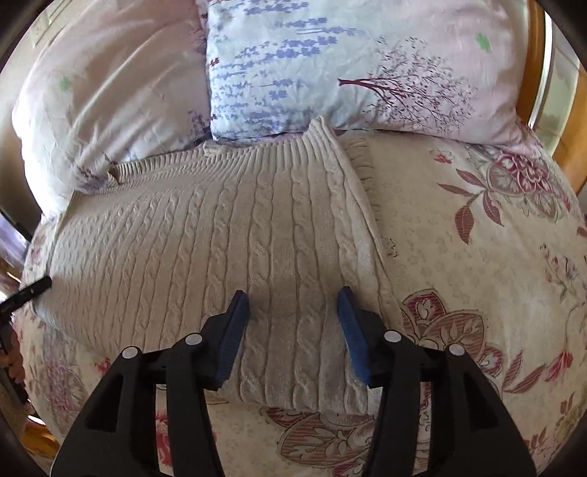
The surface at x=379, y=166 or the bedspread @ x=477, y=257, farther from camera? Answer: the surface at x=379, y=166
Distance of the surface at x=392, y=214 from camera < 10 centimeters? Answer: no
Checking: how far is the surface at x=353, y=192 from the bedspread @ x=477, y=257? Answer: 0.108 meters
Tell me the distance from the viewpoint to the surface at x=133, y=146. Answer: 0.228 meters
